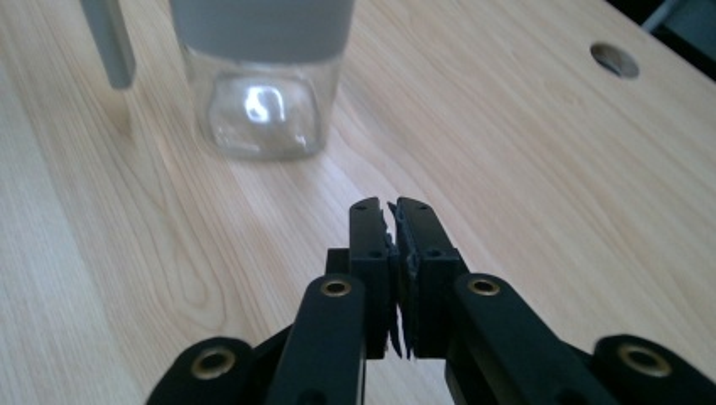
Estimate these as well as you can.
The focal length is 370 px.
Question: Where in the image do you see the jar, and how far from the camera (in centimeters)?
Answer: <257, 102>, 22.1 cm

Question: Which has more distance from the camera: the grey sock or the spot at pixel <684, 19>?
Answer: Not in frame.

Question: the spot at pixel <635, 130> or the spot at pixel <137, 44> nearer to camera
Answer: The spot at pixel <137, 44>.

